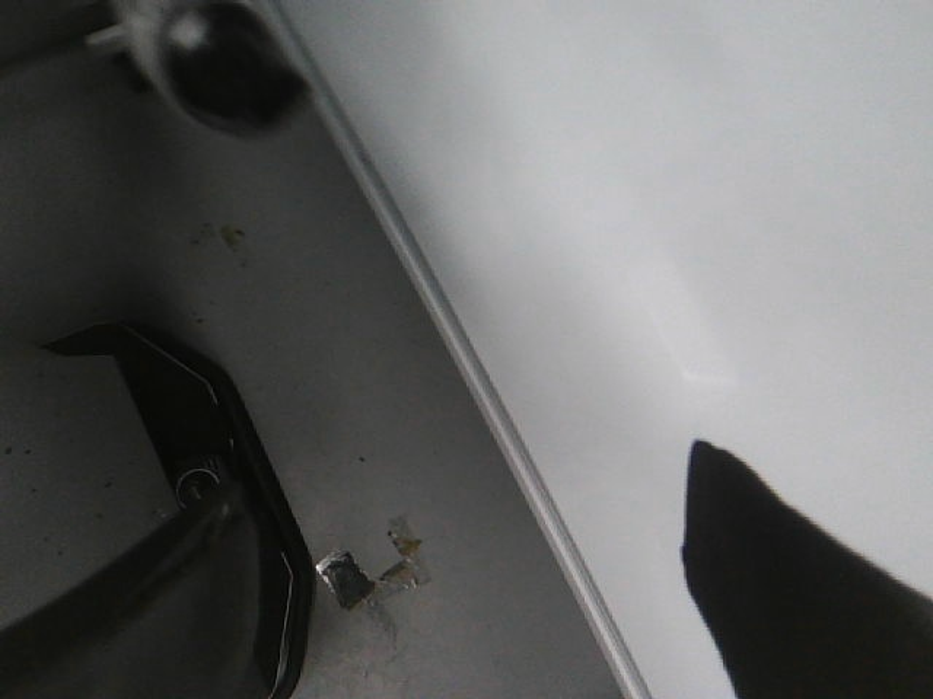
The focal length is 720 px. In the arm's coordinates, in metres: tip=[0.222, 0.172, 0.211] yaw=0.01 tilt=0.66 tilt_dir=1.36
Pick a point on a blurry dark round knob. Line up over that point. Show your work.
Blurry dark round knob: at (225, 58)
Going straight down, the gripper lands at: (371, 542)
Gap right in the picture ≈ -0.039 m
Gap up in the picture ≈ 0.062 m
Picture right, in the arm's axes = (cos(yaw), sin(yaw)) = (cos(0.01), sin(0.01)) = (1.000, 0.010)
Picture up, in the arm's axes = (-sin(yaw), cos(yaw)) = (-0.010, 1.000)
Move = gap right * picture right + gap up * picture up = -0.039 * (1.000, 0.010) + 0.062 * (-0.010, 1.000) = (-0.040, 0.062) m
New position = tip + move = (0.222, 0.172) + (-0.040, 0.062) = (0.182, 0.234) m
Distance to move = sqrt((-0.040)^2 + 0.062^2) = 0.074 m
Lined up to begin with (within 0.02 m)? 0.074 >= 0.02, so no
